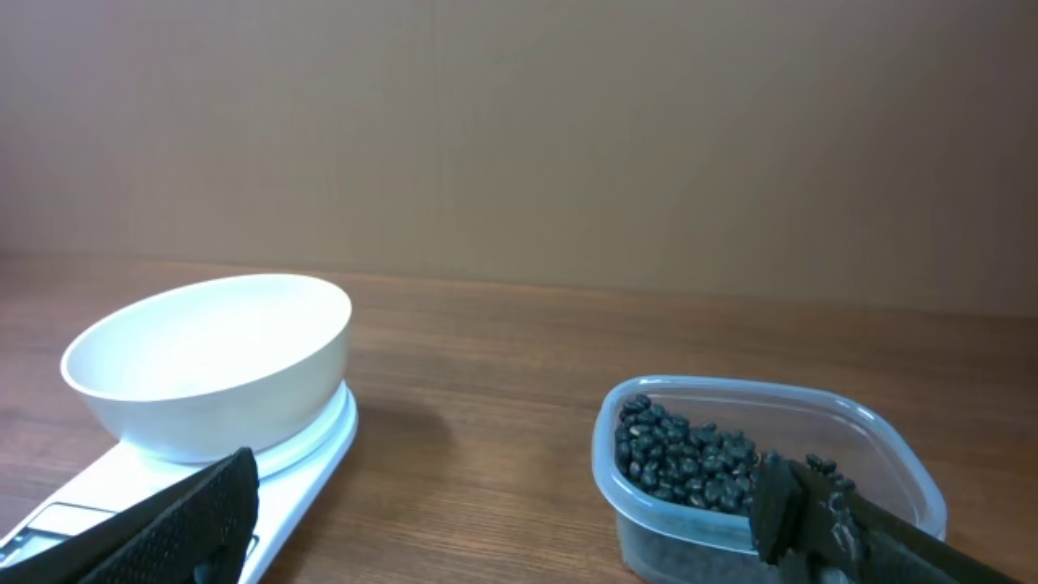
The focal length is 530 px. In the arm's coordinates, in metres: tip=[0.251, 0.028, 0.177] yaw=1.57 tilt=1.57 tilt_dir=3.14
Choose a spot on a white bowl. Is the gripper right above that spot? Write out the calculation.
White bowl: pixel (203, 372)
Where the gripper would land: below the image
Offset right in the image ≈ -0.231 m
Offset up in the image ≈ 0.255 m
Image right, in the arm's axes = (cos(yaw), sin(yaw)) = (cos(1.57), sin(1.57)) = (0.001, 1.000)
Image up, in the arm's axes = (-sin(yaw), cos(yaw)) = (-1.000, 0.001)
Move = offset right · image right + offset up · image up = -0.231 · (0.001, 1.000) + 0.255 · (-1.000, 0.001) = (-0.255, -0.231) m
Target = tip + move = (0.251, 0.028) + (-0.255, -0.231) = (-0.004, -0.203) m
Length of the move = √((-0.255)² + (-0.231)²) = 0.344 m
Lined up (within 0.02 m)? 0.344 ≥ 0.02, so no
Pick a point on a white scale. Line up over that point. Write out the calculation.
White scale: pixel (127, 476)
Where the gripper would land: below the image
Offset right in the image ≈ -0.245 m
Offset up in the image ≈ 0.179 m
Image right, in the arm's axes = (cos(yaw), sin(yaw)) = (cos(1.57), sin(1.57)) = (0.001, 1.000)
Image up, in the arm's axes = (-sin(yaw), cos(yaw)) = (-1.000, 0.001)
Move = offset right · image right + offset up · image up = -0.245 · (0.001, 1.000) + 0.179 · (-1.000, 0.001) = (-0.179, -0.245) m
Target = tip + move = (0.251, 0.028) + (-0.179, -0.245) = (0.072, -0.217) m
Length of the move = √((-0.179)² + (-0.245)²) = 0.303 m
Lined up already (within 0.02 m)? 0.303 ≥ 0.02, so no
